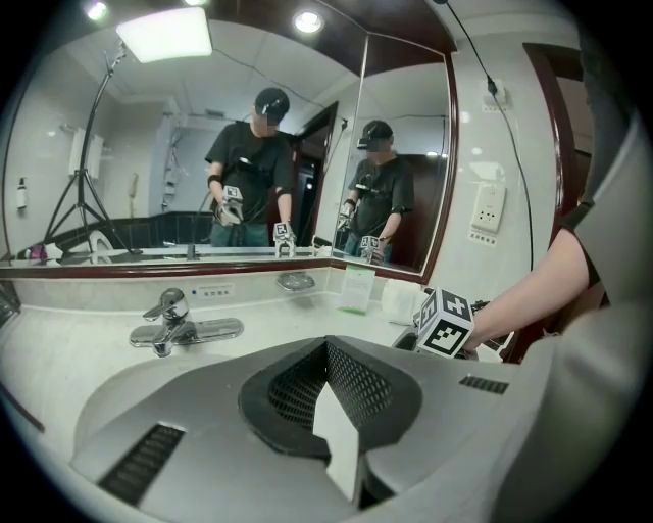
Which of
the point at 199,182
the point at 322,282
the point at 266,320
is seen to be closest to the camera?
the point at 266,320

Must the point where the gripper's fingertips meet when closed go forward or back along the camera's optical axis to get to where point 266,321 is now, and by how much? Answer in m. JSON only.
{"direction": "forward", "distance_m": 0.267}

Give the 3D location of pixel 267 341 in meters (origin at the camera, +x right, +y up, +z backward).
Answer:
(-0.129, -0.188, -0.315)

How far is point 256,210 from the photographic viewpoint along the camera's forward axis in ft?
3.008

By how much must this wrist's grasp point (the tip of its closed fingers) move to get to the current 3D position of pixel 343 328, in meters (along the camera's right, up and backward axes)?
(0.044, -0.136, -0.290)

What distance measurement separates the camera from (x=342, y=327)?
404 mm

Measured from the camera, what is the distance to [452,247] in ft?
1.454

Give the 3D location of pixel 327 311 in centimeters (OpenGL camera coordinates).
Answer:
(0.9, -16.1, -46.6)

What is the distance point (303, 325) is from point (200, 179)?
2.454 meters

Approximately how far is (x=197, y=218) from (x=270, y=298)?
2.251 meters

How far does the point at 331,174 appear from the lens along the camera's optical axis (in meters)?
0.962

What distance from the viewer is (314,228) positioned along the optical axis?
3.803 ft

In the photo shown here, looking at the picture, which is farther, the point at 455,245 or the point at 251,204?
the point at 251,204

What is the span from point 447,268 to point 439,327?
0.399m

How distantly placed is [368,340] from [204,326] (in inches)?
16.10

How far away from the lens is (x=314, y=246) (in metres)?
1.157

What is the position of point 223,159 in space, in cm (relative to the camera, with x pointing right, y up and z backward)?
(-58.4, 58.2, -71.0)

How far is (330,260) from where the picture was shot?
1.764ft

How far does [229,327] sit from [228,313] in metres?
0.058

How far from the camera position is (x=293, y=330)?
1.200ft

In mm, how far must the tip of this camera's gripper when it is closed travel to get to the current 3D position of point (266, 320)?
331

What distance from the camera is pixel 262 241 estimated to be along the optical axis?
1.032 metres

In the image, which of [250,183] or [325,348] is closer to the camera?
[325,348]

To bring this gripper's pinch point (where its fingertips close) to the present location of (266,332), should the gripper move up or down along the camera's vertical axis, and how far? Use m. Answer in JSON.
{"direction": "down", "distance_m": 0.124}

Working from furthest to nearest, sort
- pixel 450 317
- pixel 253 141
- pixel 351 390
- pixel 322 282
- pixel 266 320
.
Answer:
1. pixel 253 141
2. pixel 322 282
3. pixel 266 320
4. pixel 450 317
5. pixel 351 390

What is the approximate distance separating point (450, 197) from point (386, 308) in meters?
0.452

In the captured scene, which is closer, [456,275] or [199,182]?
[456,275]
